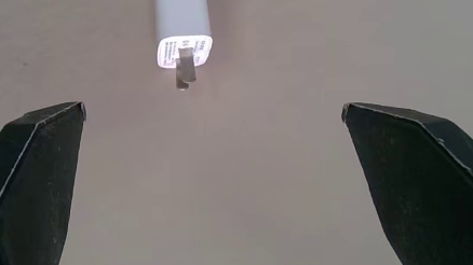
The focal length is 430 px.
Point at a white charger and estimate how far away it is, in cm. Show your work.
Pixel: (183, 25)
Edge pixels: (155, 19), (207, 17)
Size in pixels = sqrt((207 - 155)^2 + (19 - 17)^2) = 52 px
Actual size ≈ 2.4 cm
Distance from the camera = focal length * actual size / size in pixels = 430 * 2.4 / 52 = 19.8 cm
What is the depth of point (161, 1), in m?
0.200
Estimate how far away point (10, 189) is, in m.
0.063
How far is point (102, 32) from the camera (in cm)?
22.5
